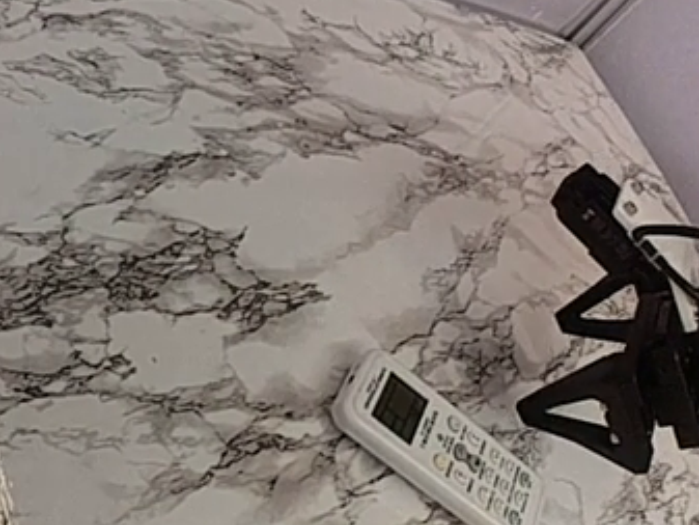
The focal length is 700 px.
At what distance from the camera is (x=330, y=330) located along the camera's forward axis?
0.37 m

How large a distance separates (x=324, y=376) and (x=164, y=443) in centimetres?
9.5

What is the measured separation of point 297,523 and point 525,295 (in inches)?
10.00

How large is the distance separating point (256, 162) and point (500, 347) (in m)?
0.19

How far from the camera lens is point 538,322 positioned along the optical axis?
18.75 inches

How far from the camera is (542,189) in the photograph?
58.0 centimetres

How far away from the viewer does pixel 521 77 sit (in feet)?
2.25

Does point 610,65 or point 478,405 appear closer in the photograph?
point 478,405

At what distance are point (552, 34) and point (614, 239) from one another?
25.07 inches

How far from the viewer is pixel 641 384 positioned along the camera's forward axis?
321mm

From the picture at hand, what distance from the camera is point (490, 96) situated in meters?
0.62

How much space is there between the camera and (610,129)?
2.480 feet

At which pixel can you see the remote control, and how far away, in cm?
(436,449), 33.7 cm

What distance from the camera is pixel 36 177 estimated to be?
318 mm

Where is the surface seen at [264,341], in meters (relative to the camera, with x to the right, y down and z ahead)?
(-0.042, 0.039, 0.342)

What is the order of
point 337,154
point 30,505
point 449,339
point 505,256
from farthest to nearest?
point 505,256, point 337,154, point 449,339, point 30,505

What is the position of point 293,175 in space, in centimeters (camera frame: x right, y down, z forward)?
(-3.3, -5.2, 41.9)

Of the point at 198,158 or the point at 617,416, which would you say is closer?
the point at 617,416
